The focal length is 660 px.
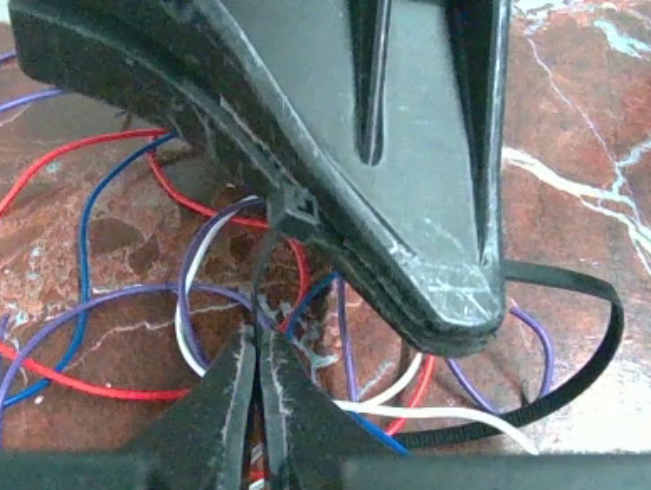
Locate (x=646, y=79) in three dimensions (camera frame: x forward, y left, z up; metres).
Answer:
(0.239, -0.110, 0.057)

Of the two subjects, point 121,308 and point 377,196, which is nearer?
point 377,196

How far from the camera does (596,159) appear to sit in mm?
216

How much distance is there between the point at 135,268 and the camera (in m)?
0.182

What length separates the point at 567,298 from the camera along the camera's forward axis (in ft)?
0.609

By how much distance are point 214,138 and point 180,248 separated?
0.202ft

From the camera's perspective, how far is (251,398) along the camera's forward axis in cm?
10.6

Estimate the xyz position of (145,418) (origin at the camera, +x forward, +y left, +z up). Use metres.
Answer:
(0.159, 0.045, -0.043)

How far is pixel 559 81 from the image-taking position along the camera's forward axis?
23.6 cm

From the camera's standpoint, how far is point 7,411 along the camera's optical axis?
15.6 cm

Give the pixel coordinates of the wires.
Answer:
(121, 292)

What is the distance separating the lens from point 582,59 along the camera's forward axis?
0.243 meters

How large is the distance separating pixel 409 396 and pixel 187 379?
56mm

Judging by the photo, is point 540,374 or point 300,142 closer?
point 300,142

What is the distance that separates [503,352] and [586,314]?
0.088ft

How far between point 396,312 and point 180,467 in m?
0.053

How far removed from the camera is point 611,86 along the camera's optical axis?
0.236 metres

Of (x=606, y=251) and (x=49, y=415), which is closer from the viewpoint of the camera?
(x=49, y=415)
